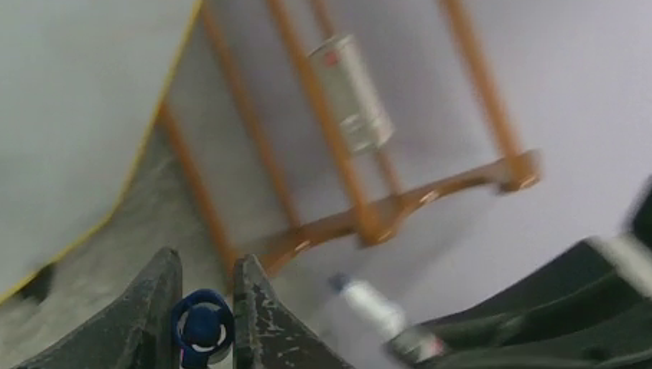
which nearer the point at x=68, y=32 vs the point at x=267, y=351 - the point at x=267, y=351
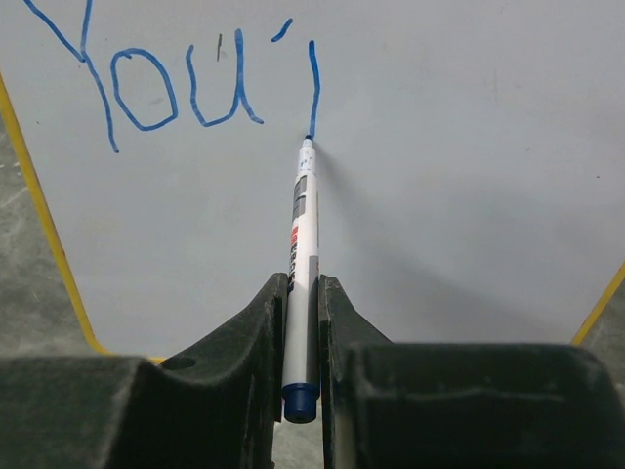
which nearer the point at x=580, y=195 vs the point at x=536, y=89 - the point at x=536, y=89
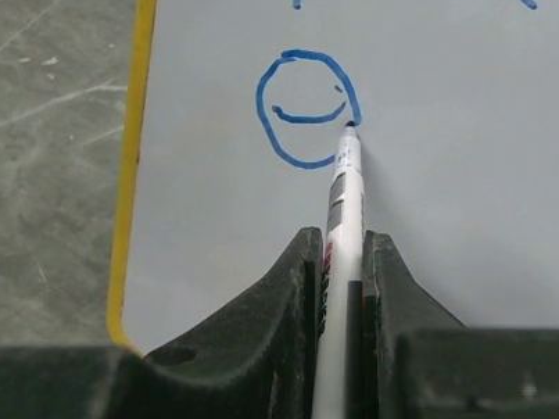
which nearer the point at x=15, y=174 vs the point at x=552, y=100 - the point at x=552, y=100
